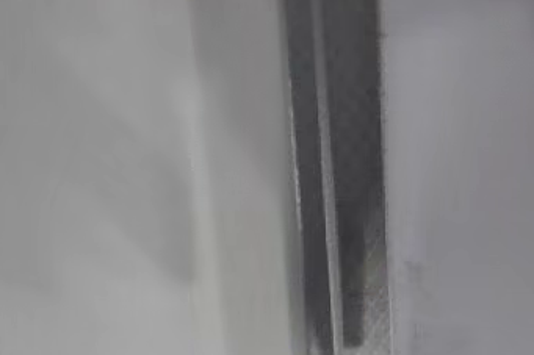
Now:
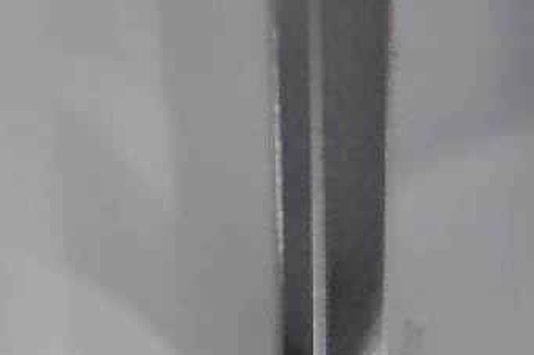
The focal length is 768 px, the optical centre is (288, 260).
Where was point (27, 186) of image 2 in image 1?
[96, 155]
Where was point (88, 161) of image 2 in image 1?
[145, 133]
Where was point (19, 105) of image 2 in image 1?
[90, 88]
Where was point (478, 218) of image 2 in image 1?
[467, 171]
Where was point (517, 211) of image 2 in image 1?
[500, 164]
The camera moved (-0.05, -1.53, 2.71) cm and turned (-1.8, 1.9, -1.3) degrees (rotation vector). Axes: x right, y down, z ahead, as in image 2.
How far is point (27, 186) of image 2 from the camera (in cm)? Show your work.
Same point in image 1: (96, 155)
Lens distortion: small
Corrected for the turn = (96, 155) rotated by (1.8, -1.9, 1.3) degrees = (70, 125)
Disparity in y = 125 - 186 = -61 px
Pixels from centre = 125 - 260 = -135 px
Depth = (focal length * move down - pixels from centre * move ahead) / disparity = (768 * (-1.53) - (-135) * 2.71) / (-61) = (-1175.04 - (-365.85)) / (-61) = -809.19 / (-61) = 13.3 cm
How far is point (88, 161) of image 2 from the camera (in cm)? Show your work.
Same point in image 1: (145, 133)
Lens distortion: small
Corrected for the turn = (145, 133) rotated by (1.8, -1.9, 1.3) degrees = (121, 104)
Disparity in y = 104 - 161 = -57 px
Pixels from centre = 104 - 260 = -156 px
Depth = (focal length * move down - pixels from centre * move ahead) / disparity = (768 * (-1.53) - (-156) * 2.71) / (-57) = (-1175.04 - (-422.76)) / (-57) = -752.28 / (-57) = 13.2 cm
